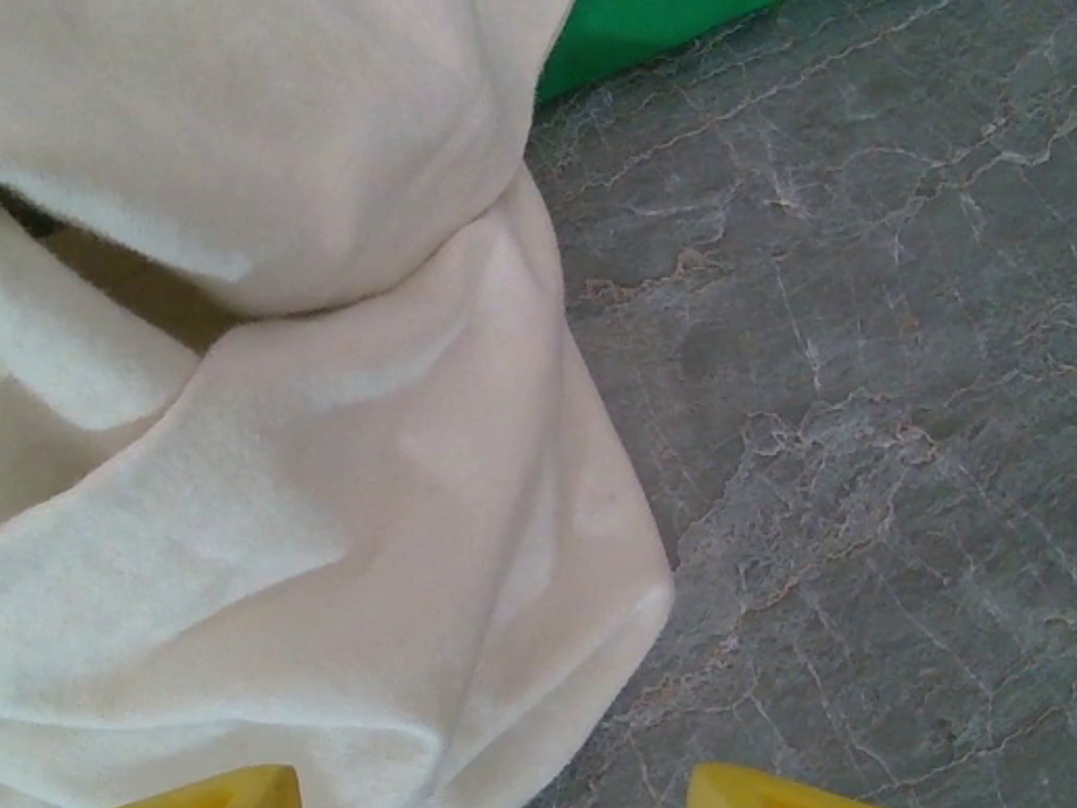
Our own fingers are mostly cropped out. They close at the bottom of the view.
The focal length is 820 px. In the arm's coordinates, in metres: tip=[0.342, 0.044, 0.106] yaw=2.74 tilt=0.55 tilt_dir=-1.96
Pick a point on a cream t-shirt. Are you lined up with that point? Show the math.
Cream t-shirt: at (234, 525)
Where the gripper would land: (498, 703)
Offset right in the picture ≈ -0.039 m
Offset up in the picture ≈ 0.032 m
Picture right, in the arm's axes = (cos(yaw), sin(yaw)) = (cos(2.74), sin(2.74)) = (-0.920, 0.391)
Picture up, in the arm's axes = (-sin(yaw), cos(yaw)) = (-0.391, -0.920)
Move = offset right × picture right + offset up × picture up = -0.039 × (-0.920, 0.391) + 0.032 × (-0.391, -0.920) = (0.023, -0.045) m
Target = tip + move = (0.342, 0.044) + (0.023, -0.045) = (0.365, -0.001) m
Length of the move = √(0.023² + (-0.045)²) = 0.051 m
Lined up (within 0.02 m)? 0.051 ≥ 0.02, so no
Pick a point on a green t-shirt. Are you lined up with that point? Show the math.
Green t-shirt: at (631, 40)
Where the gripper would land: (498, 703)
Offset right in the picture ≈ 0.029 m
Offset up in the picture ≈ 0.142 m
Picture right, in the arm's axes = (cos(yaw), sin(yaw)) = (cos(2.74), sin(2.74)) = (-0.920, 0.391)
Picture up, in the arm's axes = (-sin(yaw), cos(yaw)) = (-0.391, -0.920)
Move = offset right × picture right + offset up × picture up = 0.029 × (-0.920, 0.391) + 0.142 × (-0.391, -0.920) = (-0.082, -0.119) m
Target = tip + move = (0.342, 0.044) + (-0.082, -0.119) = (0.260, -0.075) m
Length of the move = √((-0.082)² + (-0.119)²) = 0.145 m
Lined up (within 0.02 m)? 0.145 ≥ 0.02, so no
